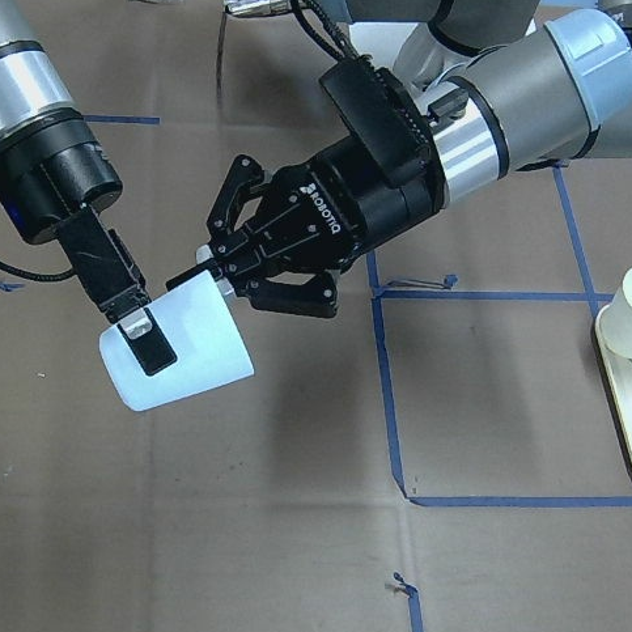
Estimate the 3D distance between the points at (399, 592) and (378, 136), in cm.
45.2
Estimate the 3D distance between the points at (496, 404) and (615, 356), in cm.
14.1
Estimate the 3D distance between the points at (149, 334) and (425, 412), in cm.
44.4
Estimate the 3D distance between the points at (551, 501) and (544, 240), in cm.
32.3
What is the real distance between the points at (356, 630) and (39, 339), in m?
0.424
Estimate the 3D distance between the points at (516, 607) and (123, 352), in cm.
46.8
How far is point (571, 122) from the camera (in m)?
0.591
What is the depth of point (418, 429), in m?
0.904
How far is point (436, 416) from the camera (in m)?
0.910
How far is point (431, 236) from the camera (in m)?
1.027
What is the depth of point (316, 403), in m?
0.912
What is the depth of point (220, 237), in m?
0.613
